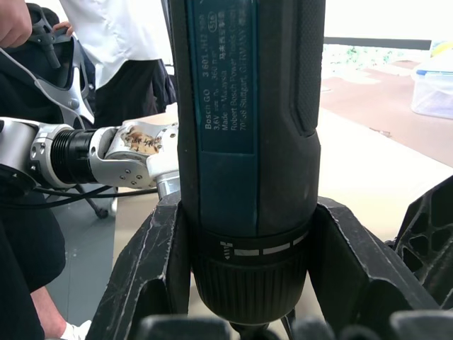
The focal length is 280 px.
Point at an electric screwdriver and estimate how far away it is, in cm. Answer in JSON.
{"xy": [248, 54], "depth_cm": 5.7}
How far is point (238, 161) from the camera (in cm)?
6.3
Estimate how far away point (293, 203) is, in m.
0.068
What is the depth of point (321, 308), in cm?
7.8
